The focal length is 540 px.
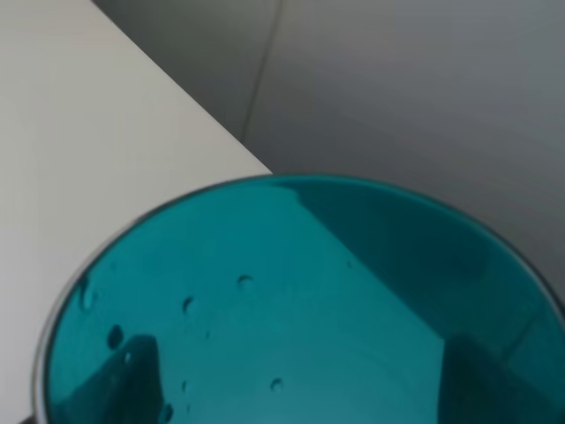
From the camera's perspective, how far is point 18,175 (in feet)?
1.111

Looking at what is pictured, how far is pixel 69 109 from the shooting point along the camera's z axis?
0.407 meters

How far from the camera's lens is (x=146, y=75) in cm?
47.7

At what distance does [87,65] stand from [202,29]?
18.1cm

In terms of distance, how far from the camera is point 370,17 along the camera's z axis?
47.3cm

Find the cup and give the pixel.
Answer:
[291, 309]

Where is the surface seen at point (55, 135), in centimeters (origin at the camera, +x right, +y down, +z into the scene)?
(-16.0, -5.4, 37.8)

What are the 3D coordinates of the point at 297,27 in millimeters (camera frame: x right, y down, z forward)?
(12, -180, 525)

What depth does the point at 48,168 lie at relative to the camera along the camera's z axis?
350mm

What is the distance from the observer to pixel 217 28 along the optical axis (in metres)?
0.592

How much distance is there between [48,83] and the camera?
16.86 inches

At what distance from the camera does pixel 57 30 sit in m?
0.500
